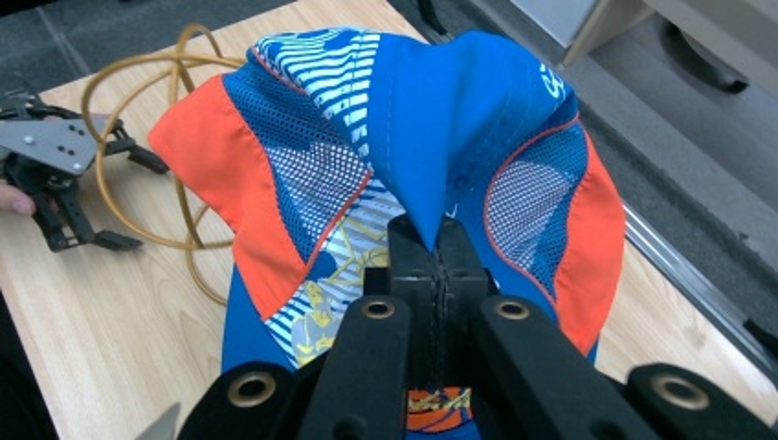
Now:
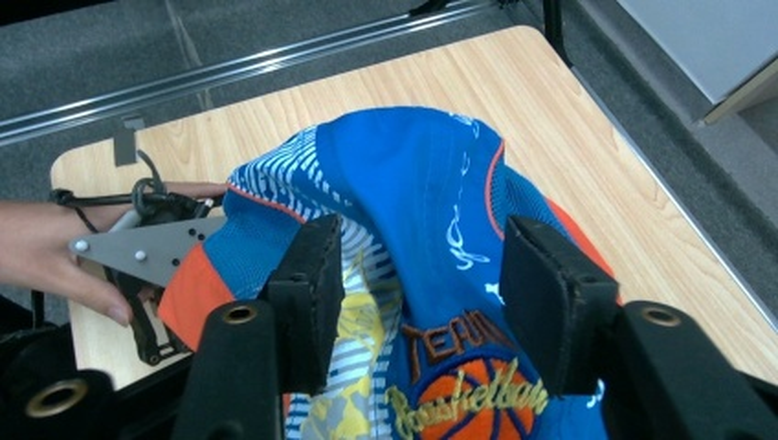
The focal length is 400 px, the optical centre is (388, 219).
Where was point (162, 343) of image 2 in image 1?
[68, 236]
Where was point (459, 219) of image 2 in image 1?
moved
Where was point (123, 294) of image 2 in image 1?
[24, 191]
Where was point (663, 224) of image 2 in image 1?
hidden
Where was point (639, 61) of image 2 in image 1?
[503, 21]
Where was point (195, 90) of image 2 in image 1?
hidden
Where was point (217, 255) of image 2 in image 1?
moved
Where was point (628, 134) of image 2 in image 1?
hidden
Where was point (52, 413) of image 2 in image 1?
on the gripper
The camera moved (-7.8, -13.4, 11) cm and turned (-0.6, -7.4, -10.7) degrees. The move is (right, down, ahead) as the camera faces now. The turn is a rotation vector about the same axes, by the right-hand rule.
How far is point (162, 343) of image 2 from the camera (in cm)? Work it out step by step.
In image 1: (68, 236)
Lens distortion: small
Without the rotation = (68, 236) rotated by (0.6, 7.4, 10.7) degrees = (147, 181)
Parallax in y = 181 - 343 = -162 px
Pixels from centre = 181 - 219 = -38 px
Depth = (focal length · move down - pixels from centre · move ahead) / parallax = (400 · (-13.4) - (-38) · 11) / (-162) = (-5360 - (-418)) / (-162) = -4942 / (-162) = 30.5 cm
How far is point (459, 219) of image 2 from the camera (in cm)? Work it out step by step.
In image 1: it moved, so can't triangulate
Estimated depth ≈ 14.5 cm
